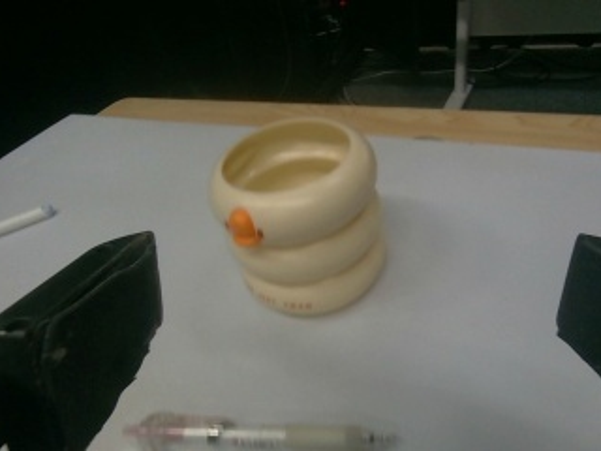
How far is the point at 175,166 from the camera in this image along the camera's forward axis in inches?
18.16

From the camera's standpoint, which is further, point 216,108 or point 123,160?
point 216,108

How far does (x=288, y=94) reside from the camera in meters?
1.758

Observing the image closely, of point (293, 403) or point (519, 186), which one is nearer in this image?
point (293, 403)

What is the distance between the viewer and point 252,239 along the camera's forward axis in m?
0.222

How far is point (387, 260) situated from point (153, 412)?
18.0cm

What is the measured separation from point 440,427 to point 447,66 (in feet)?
6.445

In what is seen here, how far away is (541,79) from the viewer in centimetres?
167.2

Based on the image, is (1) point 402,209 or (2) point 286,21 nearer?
(1) point 402,209

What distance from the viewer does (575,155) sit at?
335mm

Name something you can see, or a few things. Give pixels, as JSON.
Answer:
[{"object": "cream ring cup", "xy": [299, 217]}]

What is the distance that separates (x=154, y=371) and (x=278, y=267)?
0.111 m

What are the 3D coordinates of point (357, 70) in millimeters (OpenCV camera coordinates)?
(298, -802, 2097)

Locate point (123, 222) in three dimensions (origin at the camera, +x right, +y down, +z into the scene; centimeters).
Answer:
(-17.0, -0.3, 39.9)

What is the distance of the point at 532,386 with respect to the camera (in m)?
0.207

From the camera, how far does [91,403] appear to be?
6.6cm

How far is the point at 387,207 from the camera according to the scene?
33.6cm

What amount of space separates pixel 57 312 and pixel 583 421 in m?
0.230
